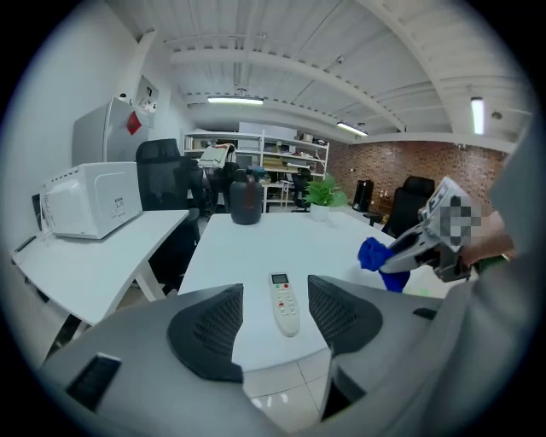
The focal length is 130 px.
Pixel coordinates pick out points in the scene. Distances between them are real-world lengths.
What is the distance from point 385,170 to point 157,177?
525.6 cm

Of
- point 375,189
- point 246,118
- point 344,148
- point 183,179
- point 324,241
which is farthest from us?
point 344,148

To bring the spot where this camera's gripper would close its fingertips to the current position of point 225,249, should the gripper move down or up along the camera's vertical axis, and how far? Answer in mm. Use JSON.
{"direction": "down", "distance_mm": 43}

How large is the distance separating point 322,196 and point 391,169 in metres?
4.465

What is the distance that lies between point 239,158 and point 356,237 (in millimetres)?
2782

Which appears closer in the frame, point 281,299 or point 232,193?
point 281,299

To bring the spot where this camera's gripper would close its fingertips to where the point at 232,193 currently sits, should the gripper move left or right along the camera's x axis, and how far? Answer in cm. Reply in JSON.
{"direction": "left", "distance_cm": 17.3}

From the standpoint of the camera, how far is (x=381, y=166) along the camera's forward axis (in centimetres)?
338.4

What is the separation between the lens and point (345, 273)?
11.16 inches

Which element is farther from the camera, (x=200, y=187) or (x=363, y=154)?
(x=363, y=154)

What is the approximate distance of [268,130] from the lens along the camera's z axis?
4235mm

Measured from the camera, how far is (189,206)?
2.080m

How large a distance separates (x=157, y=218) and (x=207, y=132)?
3164 mm

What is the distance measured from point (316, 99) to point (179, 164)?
3.491 meters

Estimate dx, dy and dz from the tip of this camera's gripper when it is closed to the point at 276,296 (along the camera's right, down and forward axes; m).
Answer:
(-0.005, 0.085, 0.090)

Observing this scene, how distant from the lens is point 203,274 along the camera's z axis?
250mm

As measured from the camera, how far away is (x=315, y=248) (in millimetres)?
389

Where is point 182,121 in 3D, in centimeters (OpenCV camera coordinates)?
(-221.4, -226.1, 226.8)

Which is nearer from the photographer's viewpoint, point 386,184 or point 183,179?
point 183,179

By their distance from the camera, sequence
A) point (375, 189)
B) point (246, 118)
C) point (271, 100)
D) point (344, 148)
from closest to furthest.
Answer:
point (271, 100) < point (246, 118) < point (375, 189) < point (344, 148)

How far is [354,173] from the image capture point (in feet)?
14.617

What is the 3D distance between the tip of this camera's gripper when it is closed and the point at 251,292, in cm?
15.9

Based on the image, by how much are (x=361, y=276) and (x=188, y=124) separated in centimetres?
434.2

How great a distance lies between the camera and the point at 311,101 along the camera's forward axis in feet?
8.598

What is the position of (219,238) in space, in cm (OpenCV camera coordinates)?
(-18.1, 7.4, 40.1)

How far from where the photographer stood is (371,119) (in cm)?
274.9

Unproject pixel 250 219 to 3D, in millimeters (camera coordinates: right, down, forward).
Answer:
(-98, 15, 510)
